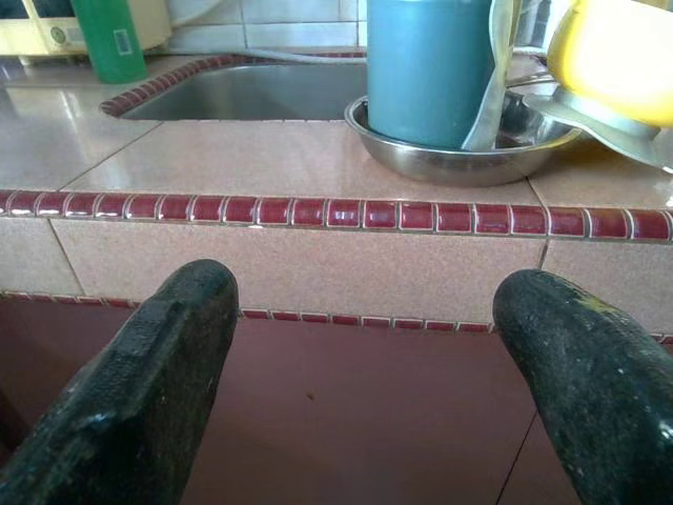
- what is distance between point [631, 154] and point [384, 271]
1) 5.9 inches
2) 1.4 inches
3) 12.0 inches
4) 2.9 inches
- 1
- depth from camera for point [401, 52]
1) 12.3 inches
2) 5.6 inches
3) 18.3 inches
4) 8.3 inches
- 4
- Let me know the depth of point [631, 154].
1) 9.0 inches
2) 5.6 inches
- 1
